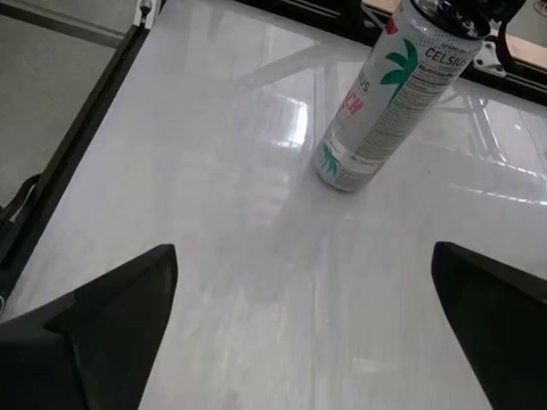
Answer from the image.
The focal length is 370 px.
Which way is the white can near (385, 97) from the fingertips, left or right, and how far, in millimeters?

right 66

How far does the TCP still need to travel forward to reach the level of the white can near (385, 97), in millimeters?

159

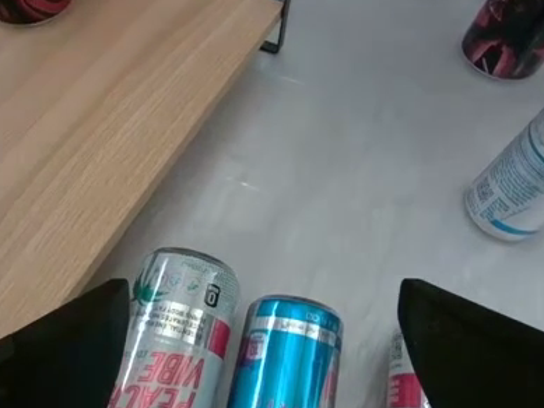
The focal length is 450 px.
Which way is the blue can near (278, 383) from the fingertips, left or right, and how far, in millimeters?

right 17

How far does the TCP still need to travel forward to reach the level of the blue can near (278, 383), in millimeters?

74

